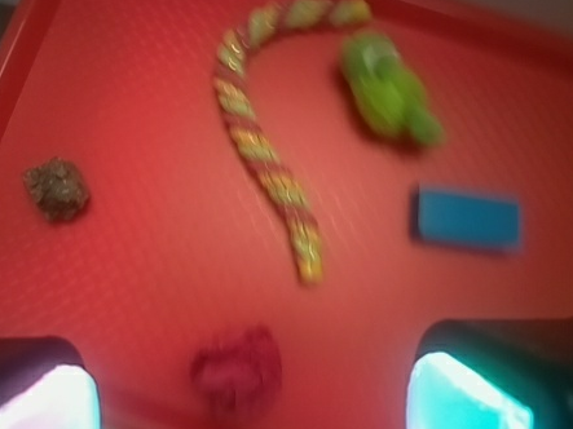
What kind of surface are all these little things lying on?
A red, textured tray-like surface
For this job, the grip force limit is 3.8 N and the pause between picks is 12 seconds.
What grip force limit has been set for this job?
3.8 N
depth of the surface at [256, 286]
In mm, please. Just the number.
245
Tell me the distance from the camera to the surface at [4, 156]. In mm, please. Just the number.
244
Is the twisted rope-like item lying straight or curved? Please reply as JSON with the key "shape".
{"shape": "curved"}
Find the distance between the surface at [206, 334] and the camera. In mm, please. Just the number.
238
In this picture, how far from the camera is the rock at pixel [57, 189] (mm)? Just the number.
225
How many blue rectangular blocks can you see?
There is one blue rectangular block.
